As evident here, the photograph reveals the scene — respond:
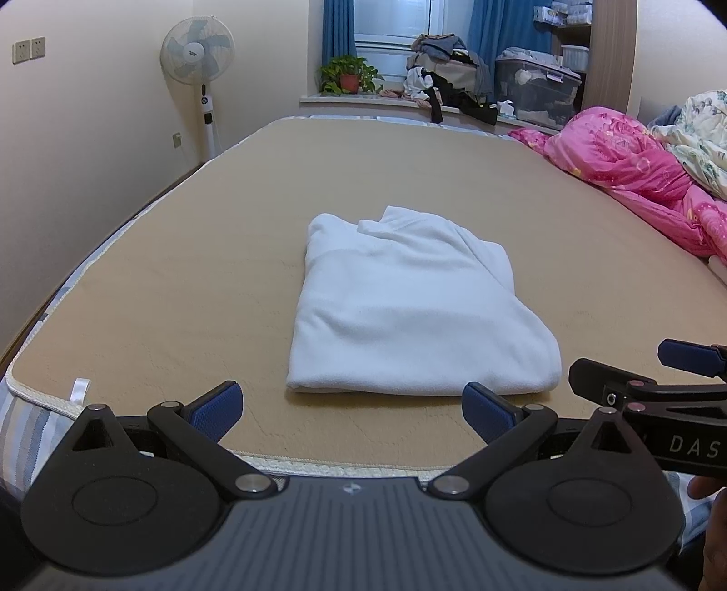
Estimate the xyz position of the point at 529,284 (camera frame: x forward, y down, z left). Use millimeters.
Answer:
(450, -30, -246)

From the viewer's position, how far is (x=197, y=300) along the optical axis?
38.6 centimetres

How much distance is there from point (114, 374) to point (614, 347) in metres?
0.608

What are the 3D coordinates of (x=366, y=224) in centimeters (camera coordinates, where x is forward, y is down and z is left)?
(45.9, -11.2, -0.9)

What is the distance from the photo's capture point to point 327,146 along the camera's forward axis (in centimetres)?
95.8

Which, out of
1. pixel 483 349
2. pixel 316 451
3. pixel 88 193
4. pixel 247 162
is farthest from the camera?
pixel 88 193

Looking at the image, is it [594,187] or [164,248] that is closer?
[164,248]

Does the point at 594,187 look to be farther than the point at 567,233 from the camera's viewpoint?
Yes

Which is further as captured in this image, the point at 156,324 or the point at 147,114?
the point at 147,114

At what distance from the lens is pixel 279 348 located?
0.334 m

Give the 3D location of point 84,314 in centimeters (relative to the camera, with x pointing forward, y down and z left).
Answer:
(35.8, 1.4, 38.8)

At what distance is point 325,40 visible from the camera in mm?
2048

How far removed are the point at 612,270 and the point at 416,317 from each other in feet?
1.548

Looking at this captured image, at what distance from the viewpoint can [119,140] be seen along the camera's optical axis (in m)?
1.316

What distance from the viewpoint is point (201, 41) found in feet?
4.366

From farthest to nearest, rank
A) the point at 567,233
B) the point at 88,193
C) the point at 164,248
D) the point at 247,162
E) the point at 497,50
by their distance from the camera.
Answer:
the point at 497,50, the point at 88,193, the point at 247,162, the point at 567,233, the point at 164,248

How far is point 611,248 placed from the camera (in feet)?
1.932

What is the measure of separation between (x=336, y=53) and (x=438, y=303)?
105.74 inches

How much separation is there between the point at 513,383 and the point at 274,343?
24.2 centimetres

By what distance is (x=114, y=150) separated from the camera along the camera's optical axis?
4.296 ft

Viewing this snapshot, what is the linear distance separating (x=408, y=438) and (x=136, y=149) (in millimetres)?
2044

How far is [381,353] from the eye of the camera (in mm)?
307

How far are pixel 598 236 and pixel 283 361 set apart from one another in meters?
0.730
